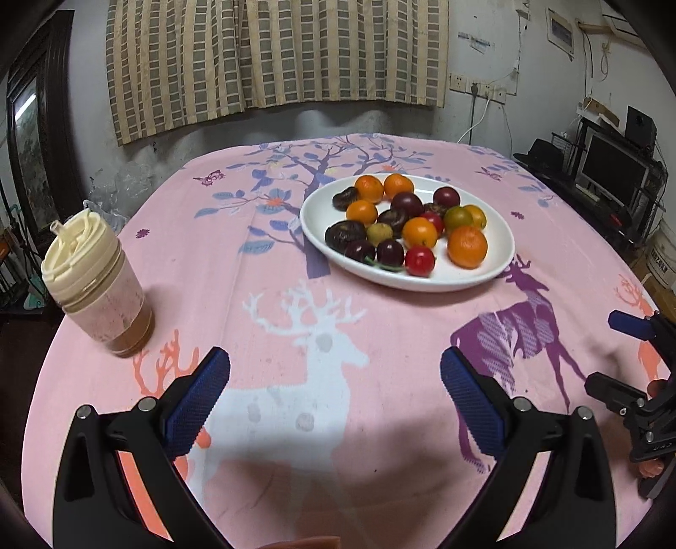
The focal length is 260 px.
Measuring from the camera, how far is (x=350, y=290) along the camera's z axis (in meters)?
0.240

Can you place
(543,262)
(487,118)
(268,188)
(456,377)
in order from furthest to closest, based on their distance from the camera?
(487,118) > (268,188) > (543,262) > (456,377)

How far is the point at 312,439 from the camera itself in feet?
0.475

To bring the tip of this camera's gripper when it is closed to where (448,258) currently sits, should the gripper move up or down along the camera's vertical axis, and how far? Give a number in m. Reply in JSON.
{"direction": "up", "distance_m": 0.056}

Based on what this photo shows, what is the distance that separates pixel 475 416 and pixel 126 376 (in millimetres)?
259

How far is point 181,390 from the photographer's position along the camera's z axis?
0.070m

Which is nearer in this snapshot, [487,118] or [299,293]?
[299,293]

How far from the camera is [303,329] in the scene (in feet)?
0.693

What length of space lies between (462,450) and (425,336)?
9.9 cm

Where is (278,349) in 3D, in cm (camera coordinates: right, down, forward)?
(-4.4, 5.6, 19.6)

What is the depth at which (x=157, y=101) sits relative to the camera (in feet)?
2.231

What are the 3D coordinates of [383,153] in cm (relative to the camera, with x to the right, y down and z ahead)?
(10.7, -27.1, 51.5)

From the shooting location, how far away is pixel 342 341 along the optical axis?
0.664ft

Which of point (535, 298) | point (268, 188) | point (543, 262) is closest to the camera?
point (535, 298)

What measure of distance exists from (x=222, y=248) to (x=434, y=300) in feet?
0.784

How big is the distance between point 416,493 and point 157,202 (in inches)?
21.37

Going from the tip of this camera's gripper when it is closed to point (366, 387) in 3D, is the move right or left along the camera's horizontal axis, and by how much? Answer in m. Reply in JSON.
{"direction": "right", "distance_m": 0.023}

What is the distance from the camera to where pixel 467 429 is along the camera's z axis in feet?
0.468

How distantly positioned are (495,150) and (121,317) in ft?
4.940

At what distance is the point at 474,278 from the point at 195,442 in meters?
0.249

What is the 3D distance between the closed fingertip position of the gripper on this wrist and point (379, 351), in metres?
0.077

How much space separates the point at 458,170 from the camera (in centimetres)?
48.9

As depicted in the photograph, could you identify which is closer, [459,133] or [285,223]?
[285,223]

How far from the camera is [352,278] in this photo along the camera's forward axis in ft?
0.820

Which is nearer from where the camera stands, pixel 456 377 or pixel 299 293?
pixel 456 377

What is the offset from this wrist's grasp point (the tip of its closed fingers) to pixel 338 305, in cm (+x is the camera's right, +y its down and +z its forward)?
(0.4, -1.0, 9.7)

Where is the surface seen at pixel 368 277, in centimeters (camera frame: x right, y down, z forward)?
(2.9, 0.0, 22.1)
